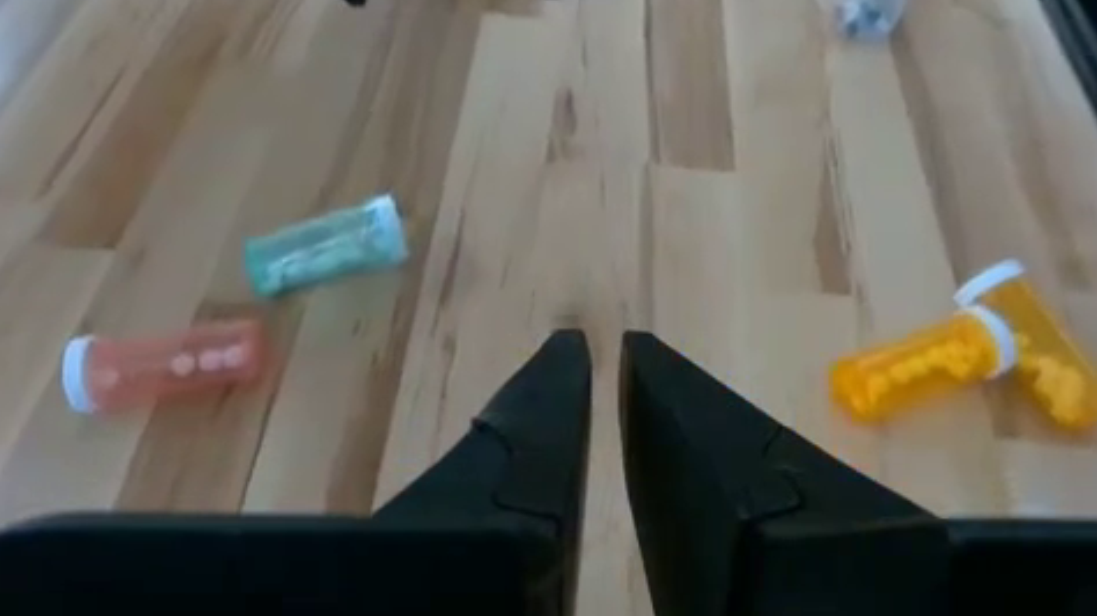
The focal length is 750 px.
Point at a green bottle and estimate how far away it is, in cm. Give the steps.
Location: (322, 248)
Edges: (247, 276), (401, 225)
Size in the image = √((401 − 247)² + (276 − 225)²) = 162 px
Actual size ≈ 6.4 cm
Depth = focal length × actual size ÷ size in the image = 750 × 6.4 ÷ 162 = 29.6 cm
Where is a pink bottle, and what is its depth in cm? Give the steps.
Location: (167, 364)
Edges: (162, 335), (170, 400)
Size in the image = √((170 − 162)² + (400 − 335)²) = 65 px
Actual size ≈ 2.4 cm
Depth = focal length × actual size ÷ size in the image = 750 × 2.4 ÷ 65 = 27.7 cm
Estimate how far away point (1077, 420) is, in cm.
26.6
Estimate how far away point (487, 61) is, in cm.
38.5
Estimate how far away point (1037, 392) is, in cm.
27.3
